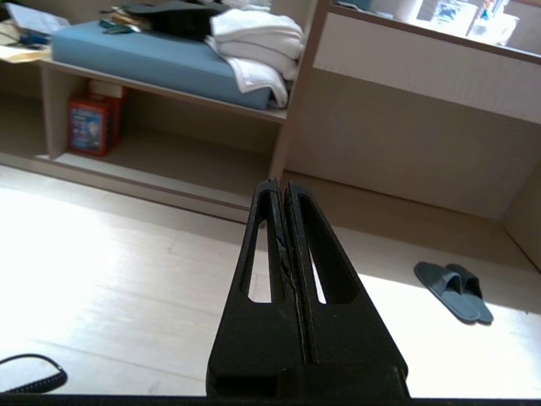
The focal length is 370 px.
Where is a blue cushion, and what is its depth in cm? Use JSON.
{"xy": [160, 60], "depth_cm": 112.0}
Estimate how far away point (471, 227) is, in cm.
171.6
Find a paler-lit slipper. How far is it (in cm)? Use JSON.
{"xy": [441, 279], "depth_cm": 125.1}
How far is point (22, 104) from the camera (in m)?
1.63
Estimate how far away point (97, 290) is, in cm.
96.8
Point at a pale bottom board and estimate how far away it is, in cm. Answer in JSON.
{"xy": [83, 271], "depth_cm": 101.0}
